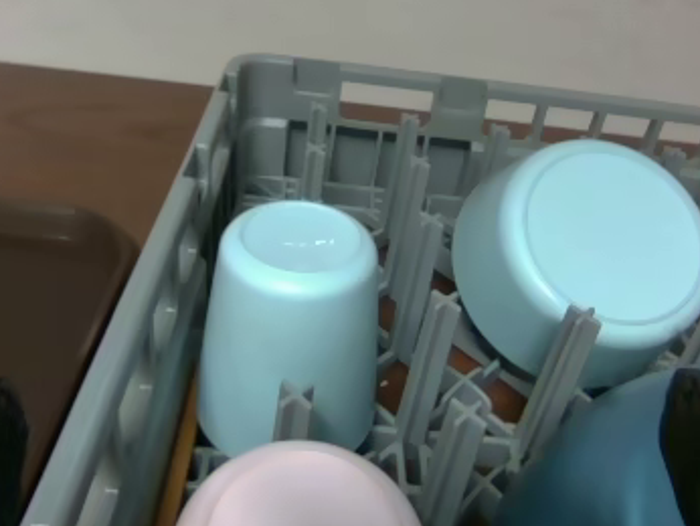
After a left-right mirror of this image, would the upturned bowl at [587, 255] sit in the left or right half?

Left

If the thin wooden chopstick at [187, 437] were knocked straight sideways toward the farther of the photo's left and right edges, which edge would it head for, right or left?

Right

